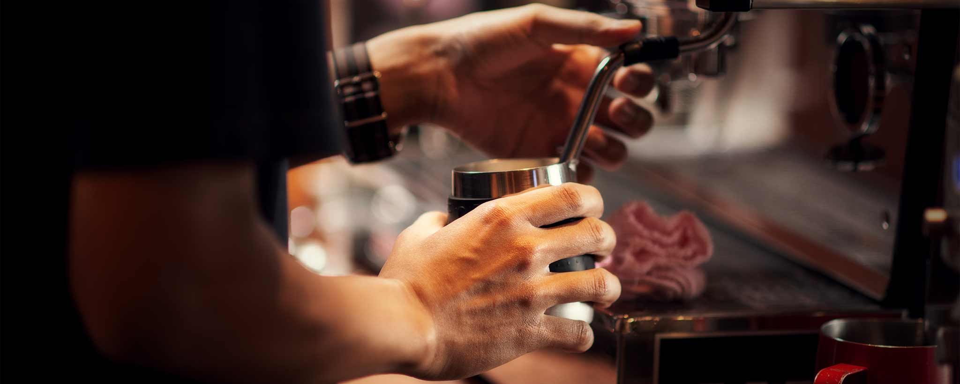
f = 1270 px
Operator: Teleop here, how wide is the curved steam wand pipe so I can set the jaws, in m?
Robot: 0.012
Operator: How far is the curved steam wand pipe from me, looking through this camera, in m?
Robot: 0.842
